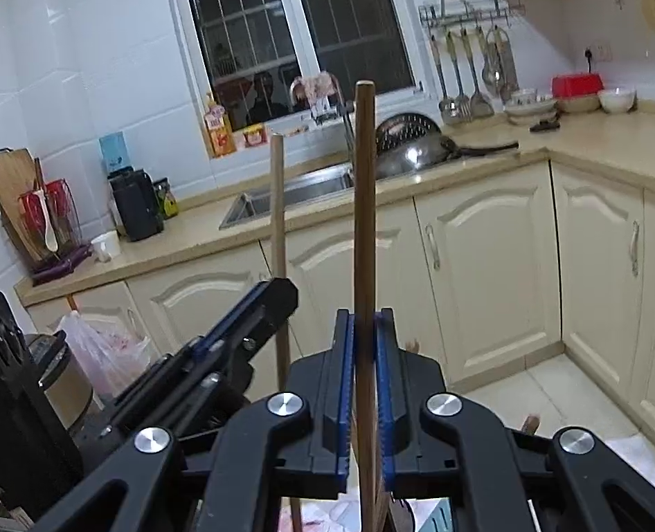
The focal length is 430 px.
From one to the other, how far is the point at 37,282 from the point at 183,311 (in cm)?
55.9

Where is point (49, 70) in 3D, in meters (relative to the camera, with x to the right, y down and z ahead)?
(-1.061, -0.679, 1.222)

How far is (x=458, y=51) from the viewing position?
147.6 cm

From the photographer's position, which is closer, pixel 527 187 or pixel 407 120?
pixel 527 187

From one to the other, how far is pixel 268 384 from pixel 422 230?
26.68 inches

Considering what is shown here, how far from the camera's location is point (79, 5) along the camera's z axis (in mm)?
1272

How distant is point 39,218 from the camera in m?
1.113

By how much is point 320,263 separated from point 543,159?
70.1 centimetres

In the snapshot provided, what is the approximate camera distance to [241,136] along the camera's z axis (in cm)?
160.7

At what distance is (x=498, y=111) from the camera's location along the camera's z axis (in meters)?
1.553

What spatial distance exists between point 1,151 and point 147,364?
889 millimetres

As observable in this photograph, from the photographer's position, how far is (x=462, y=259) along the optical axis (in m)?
1.185

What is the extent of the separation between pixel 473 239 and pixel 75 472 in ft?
3.854

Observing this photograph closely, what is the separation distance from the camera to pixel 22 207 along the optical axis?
1.097 m

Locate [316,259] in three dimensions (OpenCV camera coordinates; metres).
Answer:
(-0.029, -0.017, 1.156)

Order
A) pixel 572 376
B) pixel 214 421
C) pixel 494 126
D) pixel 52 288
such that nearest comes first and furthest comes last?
pixel 214 421 < pixel 52 288 < pixel 572 376 < pixel 494 126

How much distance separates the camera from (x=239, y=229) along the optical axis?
1145 mm

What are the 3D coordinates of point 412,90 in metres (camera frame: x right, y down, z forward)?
(0.338, -0.707, 1.601)

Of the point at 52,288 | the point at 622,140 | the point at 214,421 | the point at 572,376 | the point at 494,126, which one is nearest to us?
the point at 214,421

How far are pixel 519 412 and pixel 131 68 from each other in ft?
6.093

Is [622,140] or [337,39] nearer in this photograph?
[622,140]

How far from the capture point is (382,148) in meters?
1.353

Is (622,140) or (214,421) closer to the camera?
(214,421)
